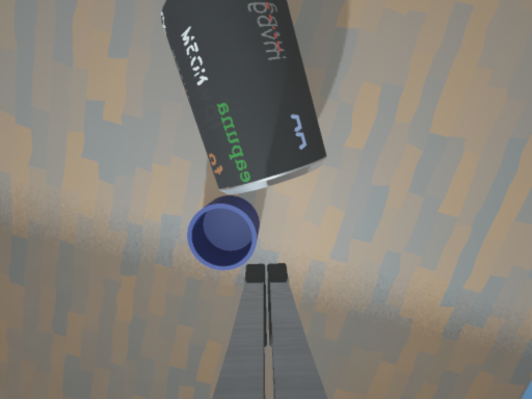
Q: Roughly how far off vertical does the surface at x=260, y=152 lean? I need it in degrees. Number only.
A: 88
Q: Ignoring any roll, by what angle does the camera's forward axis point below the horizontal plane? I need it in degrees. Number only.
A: 78
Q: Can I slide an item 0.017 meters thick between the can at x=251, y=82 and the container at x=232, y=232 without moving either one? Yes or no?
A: no
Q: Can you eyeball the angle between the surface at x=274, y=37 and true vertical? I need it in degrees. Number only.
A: 53
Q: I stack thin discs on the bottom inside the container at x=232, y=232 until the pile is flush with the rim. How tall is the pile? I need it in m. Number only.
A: 0.029
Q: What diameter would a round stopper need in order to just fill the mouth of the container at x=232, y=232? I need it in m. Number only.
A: 0.045
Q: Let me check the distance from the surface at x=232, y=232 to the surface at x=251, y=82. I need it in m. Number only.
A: 0.125
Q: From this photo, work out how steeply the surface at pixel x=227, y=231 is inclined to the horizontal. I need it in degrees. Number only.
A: 0
